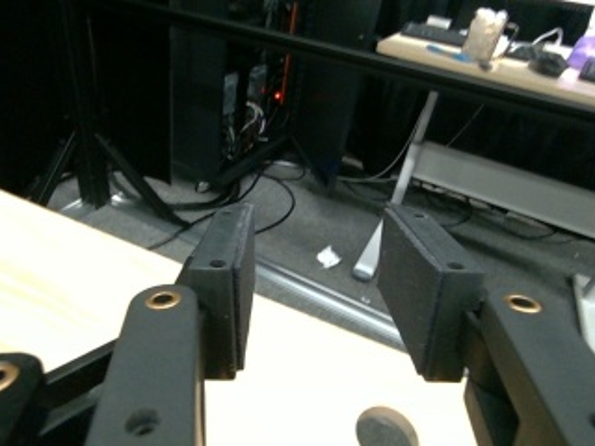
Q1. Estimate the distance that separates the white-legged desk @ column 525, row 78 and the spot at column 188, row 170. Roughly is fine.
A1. 116 cm

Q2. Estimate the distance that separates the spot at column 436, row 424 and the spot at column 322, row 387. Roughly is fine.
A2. 10 cm

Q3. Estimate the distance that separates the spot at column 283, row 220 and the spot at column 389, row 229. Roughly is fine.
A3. 151 cm

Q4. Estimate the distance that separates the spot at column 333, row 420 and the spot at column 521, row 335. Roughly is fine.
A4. 30 cm

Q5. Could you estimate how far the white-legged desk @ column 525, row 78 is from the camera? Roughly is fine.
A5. 91 cm

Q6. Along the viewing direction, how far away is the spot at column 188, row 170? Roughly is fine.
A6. 158 cm

